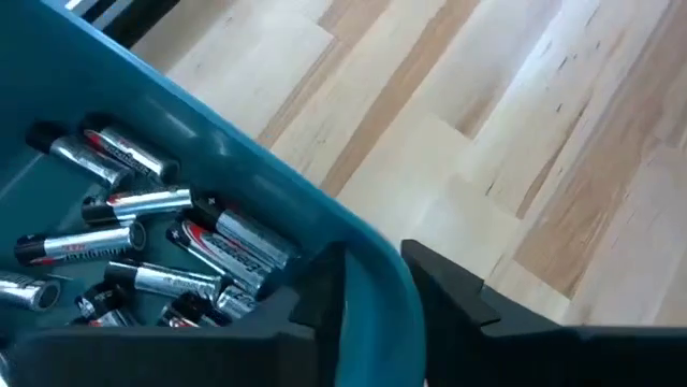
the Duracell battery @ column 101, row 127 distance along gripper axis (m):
0.07
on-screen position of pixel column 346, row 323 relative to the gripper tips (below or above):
below
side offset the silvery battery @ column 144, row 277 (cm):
left by 10
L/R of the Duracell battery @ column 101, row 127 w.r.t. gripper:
left
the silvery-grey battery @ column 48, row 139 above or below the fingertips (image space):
above
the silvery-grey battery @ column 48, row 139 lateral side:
left
